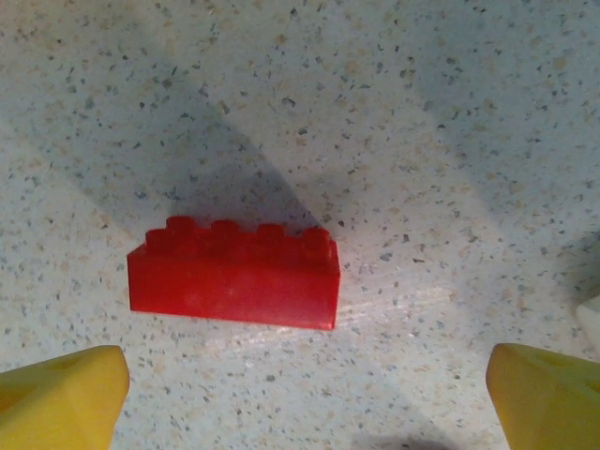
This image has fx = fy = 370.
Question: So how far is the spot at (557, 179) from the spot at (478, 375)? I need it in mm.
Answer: About 82 mm.

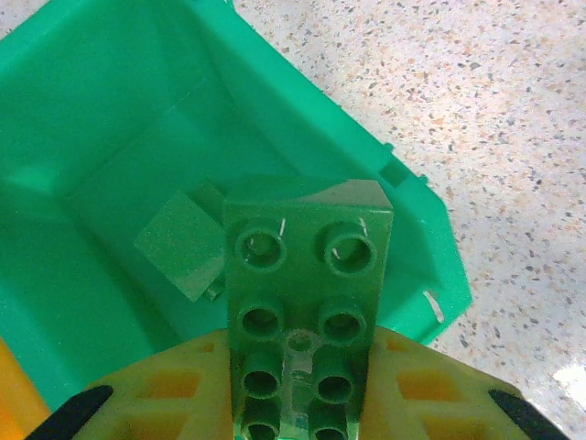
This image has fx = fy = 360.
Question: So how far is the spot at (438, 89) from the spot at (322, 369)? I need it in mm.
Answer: About 166 mm.

